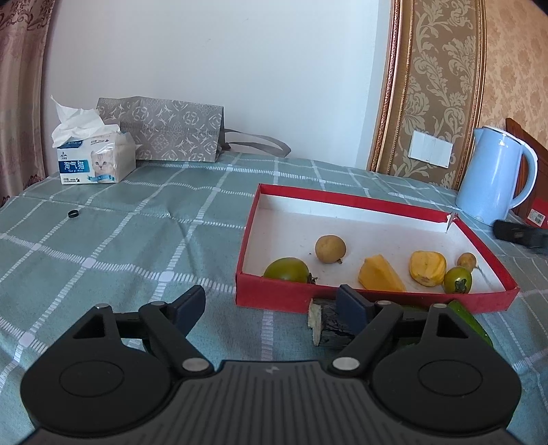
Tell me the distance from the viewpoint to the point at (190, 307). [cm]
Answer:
11.3 cm
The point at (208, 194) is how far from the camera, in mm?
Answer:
371 mm
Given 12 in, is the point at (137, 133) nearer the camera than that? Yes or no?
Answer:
no
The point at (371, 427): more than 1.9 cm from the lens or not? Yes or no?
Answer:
yes
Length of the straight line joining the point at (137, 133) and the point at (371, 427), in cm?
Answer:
55.3 cm
